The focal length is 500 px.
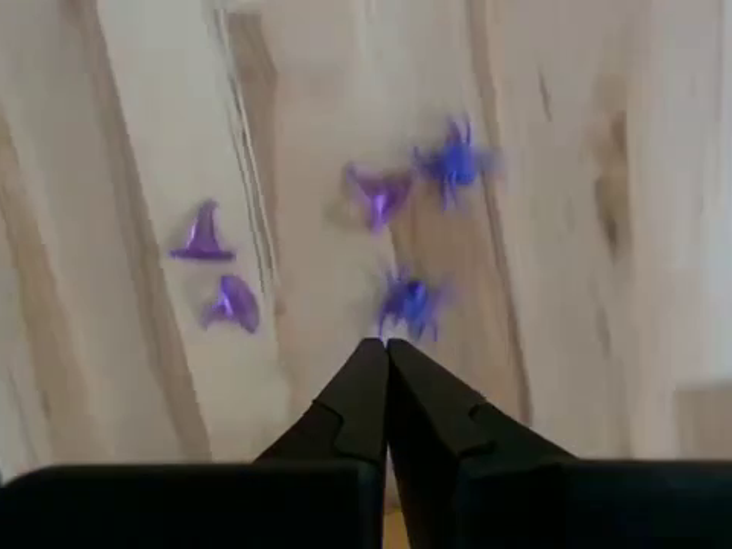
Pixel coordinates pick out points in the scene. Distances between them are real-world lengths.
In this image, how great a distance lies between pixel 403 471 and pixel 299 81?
13.7cm

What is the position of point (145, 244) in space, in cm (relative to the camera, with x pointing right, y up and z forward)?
(-8.4, 1.1, 18.3)

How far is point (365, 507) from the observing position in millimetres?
35

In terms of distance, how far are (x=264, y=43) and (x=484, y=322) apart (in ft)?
0.422

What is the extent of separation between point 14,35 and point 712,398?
0.963ft

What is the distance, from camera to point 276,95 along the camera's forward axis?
173 millimetres

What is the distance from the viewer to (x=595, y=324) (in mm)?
191

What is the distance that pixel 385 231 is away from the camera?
0.600ft

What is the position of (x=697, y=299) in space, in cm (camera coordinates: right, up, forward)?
(12.4, -0.9, 18.9)

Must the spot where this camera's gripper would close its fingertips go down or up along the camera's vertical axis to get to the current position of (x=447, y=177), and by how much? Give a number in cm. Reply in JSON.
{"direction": "up", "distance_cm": 5.3}

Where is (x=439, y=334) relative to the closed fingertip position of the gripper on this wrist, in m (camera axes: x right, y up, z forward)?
(0.023, -0.005, 0.082)

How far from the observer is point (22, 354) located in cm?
19.1

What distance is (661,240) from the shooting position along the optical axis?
18.5 cm

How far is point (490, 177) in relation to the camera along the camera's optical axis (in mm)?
179

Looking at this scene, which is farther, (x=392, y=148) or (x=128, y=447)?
(x=128, y=447)

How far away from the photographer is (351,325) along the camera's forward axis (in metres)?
0.190

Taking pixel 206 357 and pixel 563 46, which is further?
pixel 206 357

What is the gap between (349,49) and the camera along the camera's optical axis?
0.170 m

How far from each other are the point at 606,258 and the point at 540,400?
6.0 cm

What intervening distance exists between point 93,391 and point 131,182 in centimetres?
8.7

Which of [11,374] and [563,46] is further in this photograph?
[11,374]

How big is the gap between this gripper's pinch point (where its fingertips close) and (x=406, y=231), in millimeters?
82

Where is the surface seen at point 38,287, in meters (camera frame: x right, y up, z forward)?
(-0.128, -0.005, 0.186)

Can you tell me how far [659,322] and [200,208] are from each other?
0.178m

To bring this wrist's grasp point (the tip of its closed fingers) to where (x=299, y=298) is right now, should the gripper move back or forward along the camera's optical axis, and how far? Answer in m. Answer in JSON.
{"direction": "forward", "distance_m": 0.078}
